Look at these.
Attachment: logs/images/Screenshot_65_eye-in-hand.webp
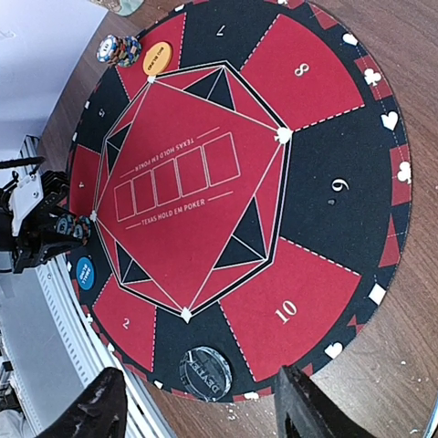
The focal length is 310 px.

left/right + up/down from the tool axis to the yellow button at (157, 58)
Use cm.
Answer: left: 5.0, up: 13.1
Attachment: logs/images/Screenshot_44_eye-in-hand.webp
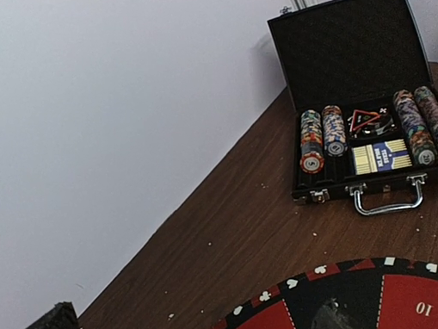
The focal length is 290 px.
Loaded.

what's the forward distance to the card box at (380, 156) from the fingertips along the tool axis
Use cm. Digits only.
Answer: 30.3
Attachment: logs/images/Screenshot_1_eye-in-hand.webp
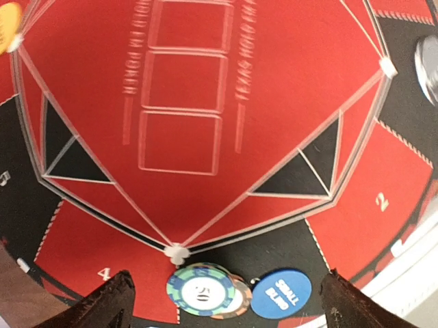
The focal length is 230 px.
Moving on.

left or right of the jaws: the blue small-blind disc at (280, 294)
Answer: right
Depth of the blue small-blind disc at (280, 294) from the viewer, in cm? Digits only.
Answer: 15.3
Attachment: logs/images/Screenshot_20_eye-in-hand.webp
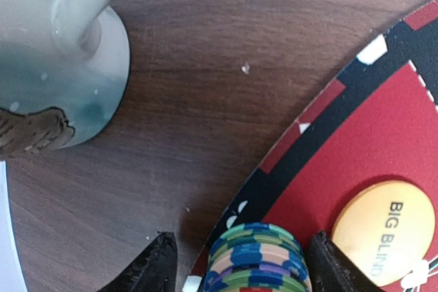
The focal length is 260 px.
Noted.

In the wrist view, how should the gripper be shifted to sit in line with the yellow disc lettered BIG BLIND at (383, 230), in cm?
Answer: right: 5.8, up: 0.7
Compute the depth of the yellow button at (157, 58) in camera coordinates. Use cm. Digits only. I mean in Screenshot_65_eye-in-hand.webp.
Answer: 36.1
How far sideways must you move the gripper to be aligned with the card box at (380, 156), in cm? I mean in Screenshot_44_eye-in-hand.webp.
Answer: right: 28.5
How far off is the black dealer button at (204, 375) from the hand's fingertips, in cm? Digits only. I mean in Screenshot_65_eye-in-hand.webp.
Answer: 22.3
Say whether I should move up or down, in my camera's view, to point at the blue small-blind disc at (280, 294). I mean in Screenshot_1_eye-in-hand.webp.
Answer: down
